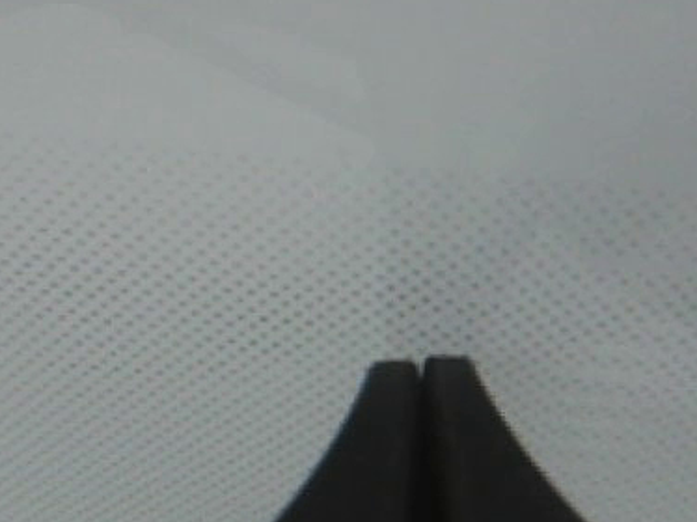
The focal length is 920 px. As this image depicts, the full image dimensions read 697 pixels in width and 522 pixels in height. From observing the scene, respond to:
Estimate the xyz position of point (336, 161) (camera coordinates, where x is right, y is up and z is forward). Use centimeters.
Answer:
(-0.3, 2.6, 23.5)

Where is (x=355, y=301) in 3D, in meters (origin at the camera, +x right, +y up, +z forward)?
(0.002, -0.011, 0.256)

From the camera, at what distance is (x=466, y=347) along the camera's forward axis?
0.262 m

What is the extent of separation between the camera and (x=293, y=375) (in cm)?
26.7

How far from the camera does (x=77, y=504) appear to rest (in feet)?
0.889

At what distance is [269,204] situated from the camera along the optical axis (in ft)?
0.776

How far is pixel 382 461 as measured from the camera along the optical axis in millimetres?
92

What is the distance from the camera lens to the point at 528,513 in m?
0.082

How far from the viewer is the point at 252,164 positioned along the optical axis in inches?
9.10

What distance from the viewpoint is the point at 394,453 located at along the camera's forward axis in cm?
9.4

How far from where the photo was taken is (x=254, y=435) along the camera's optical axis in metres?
0.275
